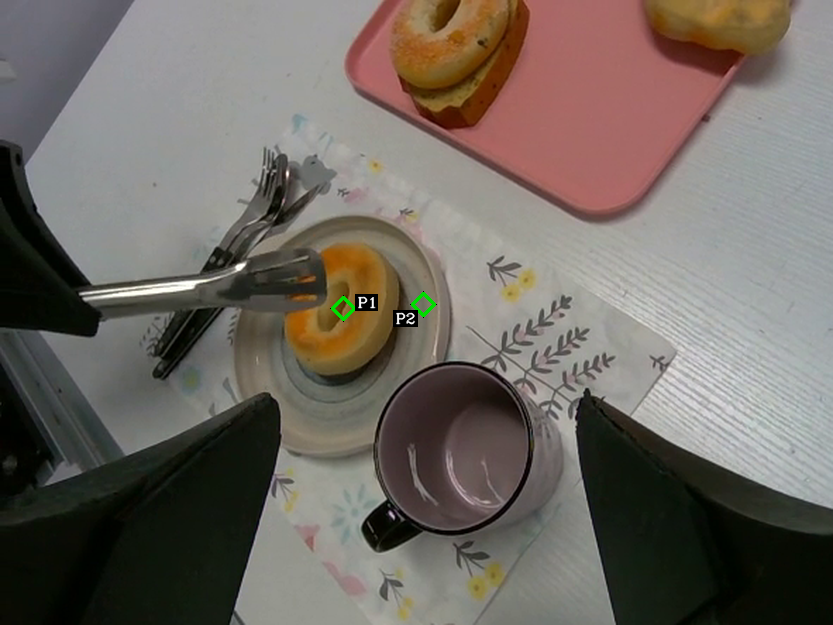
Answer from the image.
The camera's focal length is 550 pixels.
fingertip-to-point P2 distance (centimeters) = 25.8
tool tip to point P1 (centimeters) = 25.8
